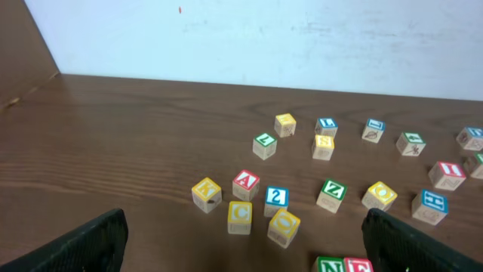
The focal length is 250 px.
<question>How far must the arm move sideways so the gripper is aligned with the green block at pixel column 334, row 188?
[A] left: 5.0 inches [B] right: 5.0 inches</question>
<answer>[B] right: 5.0 inches</answer>
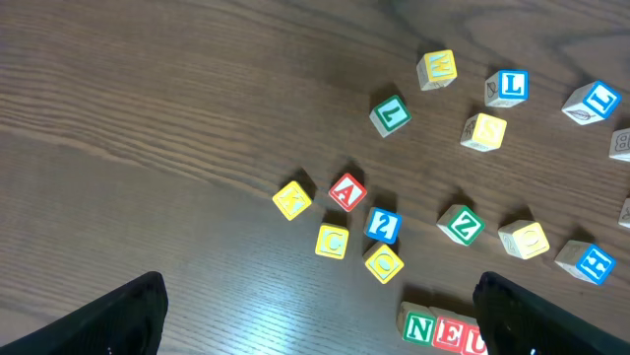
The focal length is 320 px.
<question>How far must the arm move sideways so the gripper is aligned with the yellow block at pixel column 331, row 246? [inches]</question>
<answer>right: 0.6 inches</answer>
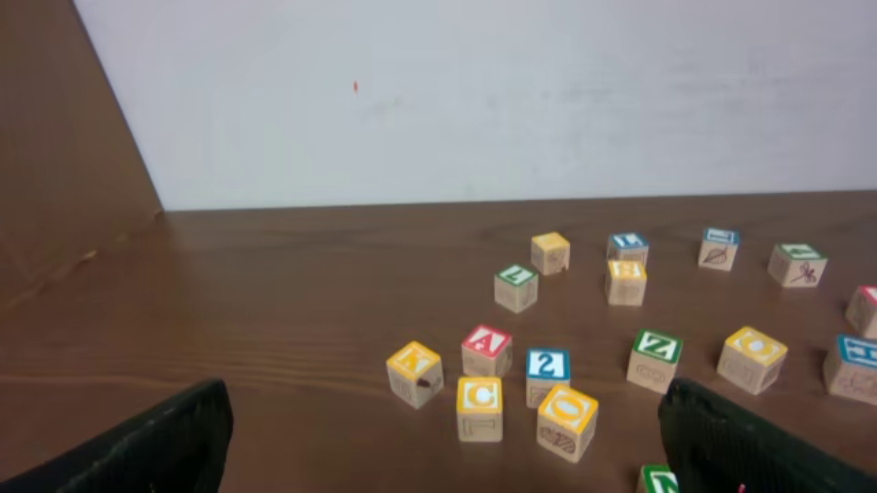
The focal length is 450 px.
<question>How far must the arm move sideways so the gripper is aligned with the yellow block at pixel column 759, row 348?
[A] left: 8.8 inches [B] right: 8.8 inches</question>
<answer>[B] right: 8.8 inches</answer>
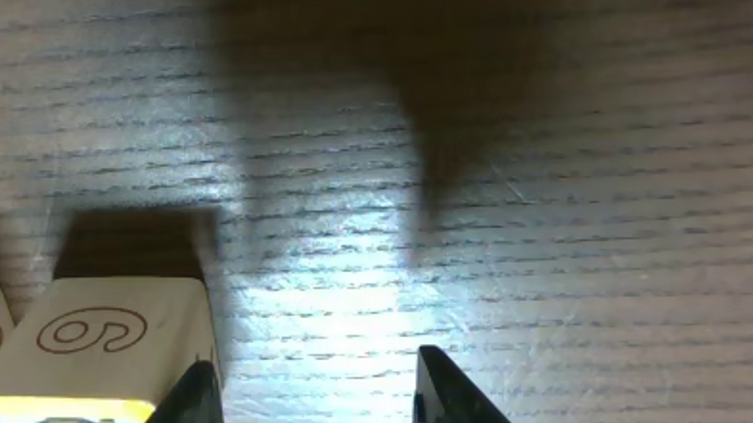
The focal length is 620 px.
<question>How far must the arm move sideways so the gripper is aligned with the block at pixel column 112, row 335?
[A] right: 1.2 inches [B] left: 1.2 inches</question>
<answer>[B] left: 1.2 inches</answer>
